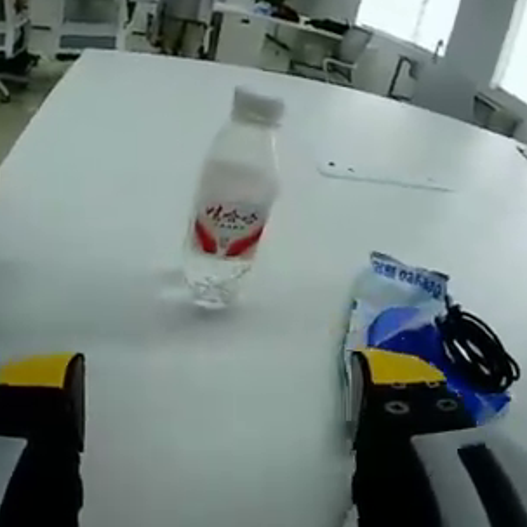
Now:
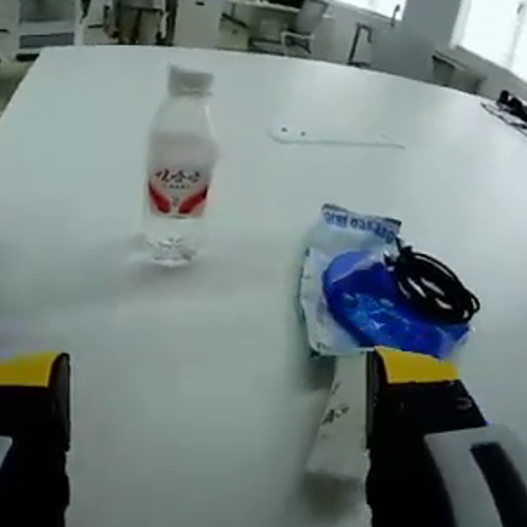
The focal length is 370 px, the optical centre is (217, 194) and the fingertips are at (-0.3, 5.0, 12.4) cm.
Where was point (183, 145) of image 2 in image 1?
[241, 178]
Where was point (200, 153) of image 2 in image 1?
[260, 191]
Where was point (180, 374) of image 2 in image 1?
[211, 430]
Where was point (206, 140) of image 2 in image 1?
[267, 175]
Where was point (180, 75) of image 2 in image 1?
[247, 100]
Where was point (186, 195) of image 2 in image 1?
[238, 237]
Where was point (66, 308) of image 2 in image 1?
[89, 339]
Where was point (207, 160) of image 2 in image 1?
[266, 199]
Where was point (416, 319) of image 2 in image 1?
[458, 384]
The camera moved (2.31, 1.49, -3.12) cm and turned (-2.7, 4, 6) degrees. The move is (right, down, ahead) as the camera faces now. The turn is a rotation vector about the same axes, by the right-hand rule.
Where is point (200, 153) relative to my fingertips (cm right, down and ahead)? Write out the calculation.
In image 1: (260, 191)
Lens distortion: small
Without the rotation = (260, 191) rotated by (2.7, -4, -6) degrees = (233, 171)
Disparity in x = 233 - 200 = 33 px
Pixels from centre = 233 - 217 = 16 px
Depth = (focal length * move right - pixels from centre * move ahead) / disparity = (370 * 2.31 - 16 * (-3.12)) / 33 = (854.7 - (-49.92)) / 33 = 904.62 / 33 = 27.4 cm
Right of the camera = (x - centre x) * depth / focal length = (200 - 217) * 27.4 / 370 = -1.3 cm
Down from the camera = (y - centre y) * depth / focal length = (153 - 194) * 27.4 / 370 = -3.0 cm
Offset = (right, down, depth) - fingertips = (-1.3, -3.0, 27.4) - (-0.3, 5.0, 12.4) = (-1.0, -8.0, 15.0) cm
Between the fingers? no
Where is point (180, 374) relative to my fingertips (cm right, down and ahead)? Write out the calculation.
In image 1: (211, 430)
Lens distortion: too large to triangulate
Depth ~ 24.4 cm
Right of the camera ~ -2.7 cm
Down from the camera ~ 13.0 cm
Offset = (right, down, depth) - fingertips = (-2.7, 13.0, 24.4) - (-0.3, 5.0, 12.4) = (-2.4, 8.0, 12.0) cm
Between the fingers? no
